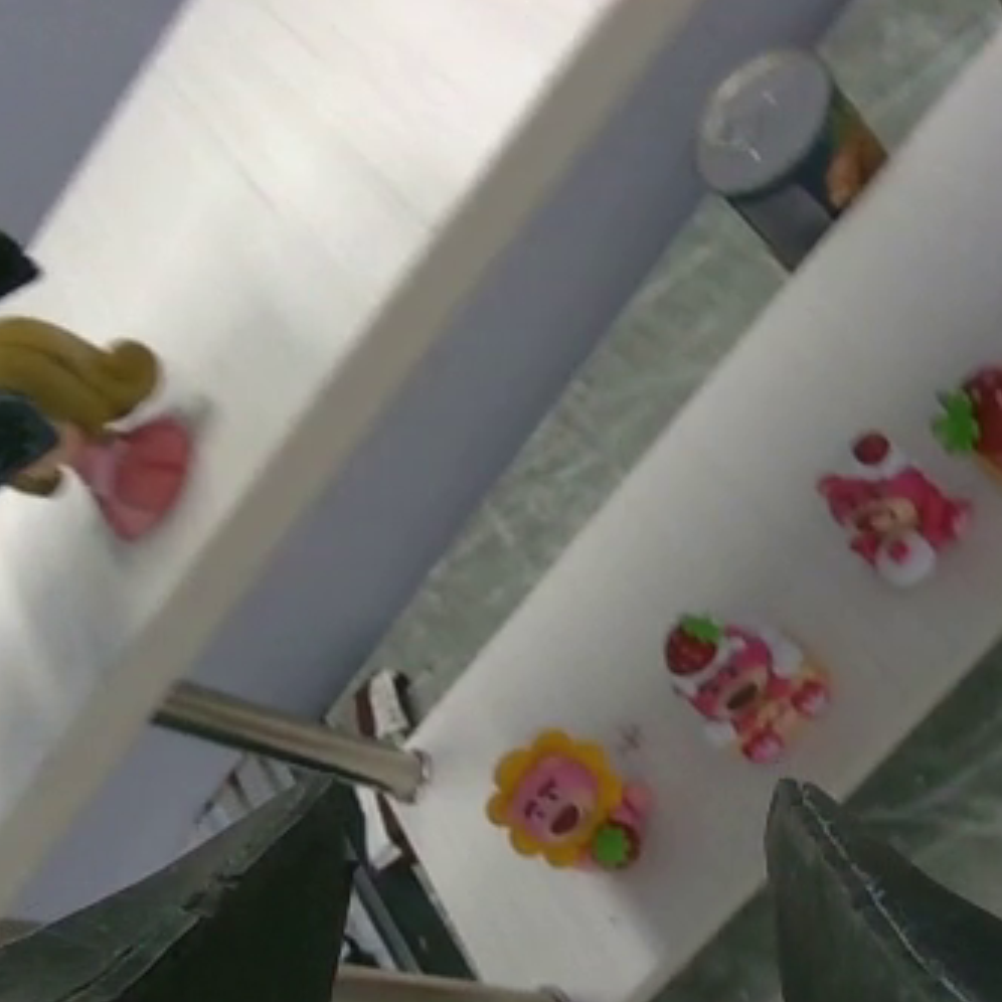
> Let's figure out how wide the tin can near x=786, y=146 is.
Around 86 mm.
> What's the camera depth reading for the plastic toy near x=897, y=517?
Around 442 mm.
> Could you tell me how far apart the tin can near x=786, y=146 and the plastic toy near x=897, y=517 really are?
Around 199 mm.
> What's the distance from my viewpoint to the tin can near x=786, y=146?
Around 529 mm.
